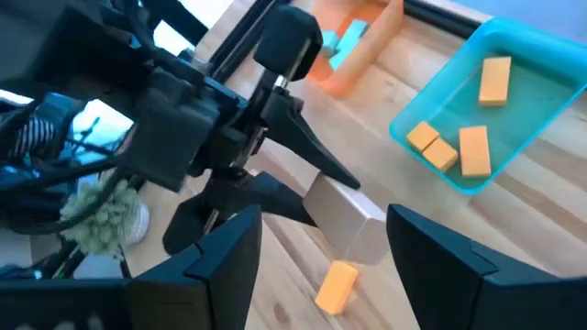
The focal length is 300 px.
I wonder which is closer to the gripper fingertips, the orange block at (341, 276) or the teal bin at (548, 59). The orange block
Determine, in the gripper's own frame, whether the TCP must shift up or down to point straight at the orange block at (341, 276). Down
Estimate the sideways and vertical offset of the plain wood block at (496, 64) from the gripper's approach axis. 24.2 centimeters right / 4.4 centimeters up
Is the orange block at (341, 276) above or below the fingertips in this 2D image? Below
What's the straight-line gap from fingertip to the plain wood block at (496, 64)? 39.2 centimeters
